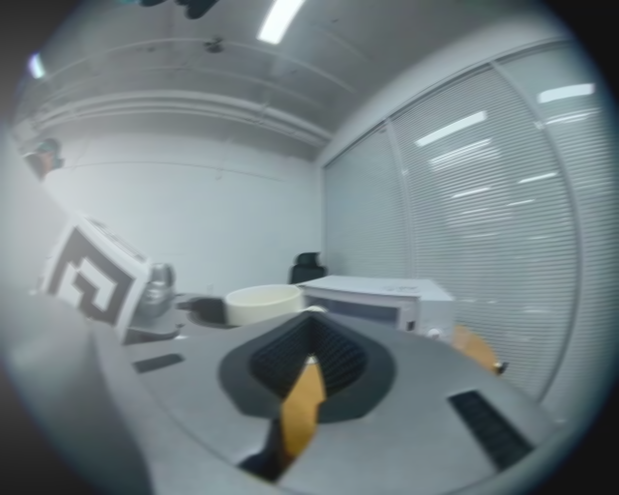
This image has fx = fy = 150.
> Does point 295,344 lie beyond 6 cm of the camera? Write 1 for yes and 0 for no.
1
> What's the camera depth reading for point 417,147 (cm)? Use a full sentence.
The image puts point 417,147 at a depth of 88.0 cm.
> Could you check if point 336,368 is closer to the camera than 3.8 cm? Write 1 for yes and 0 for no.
0
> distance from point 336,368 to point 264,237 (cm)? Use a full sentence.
The 3D distance between point 336,368 and point 264,237 comes to 188.4 cm.
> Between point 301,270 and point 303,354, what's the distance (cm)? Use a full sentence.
The 3D distance between point 301,270 and point 303,354 comes to 174.9 cm.
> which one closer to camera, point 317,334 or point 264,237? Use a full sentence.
Between point 317,334 and point 264,237, the lens is nearest to point 317,334.
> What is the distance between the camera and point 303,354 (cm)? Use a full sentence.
Point 303,354 sits 9.1 cm from the camera.
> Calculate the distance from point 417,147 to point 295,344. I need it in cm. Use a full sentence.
From point 417,147 to point 295,344 it is 143.8 cm.
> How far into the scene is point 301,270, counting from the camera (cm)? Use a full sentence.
In camera coordinates, point 301,270 has a depth of 182.0 cm.
